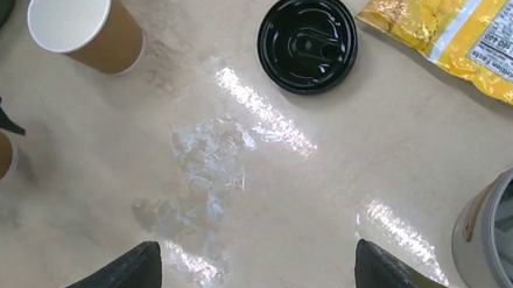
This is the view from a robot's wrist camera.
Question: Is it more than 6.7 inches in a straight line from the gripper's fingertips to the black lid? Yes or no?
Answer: yes

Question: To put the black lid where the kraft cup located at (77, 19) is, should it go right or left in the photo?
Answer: left

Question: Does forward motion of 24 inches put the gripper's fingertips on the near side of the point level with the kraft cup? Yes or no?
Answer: no

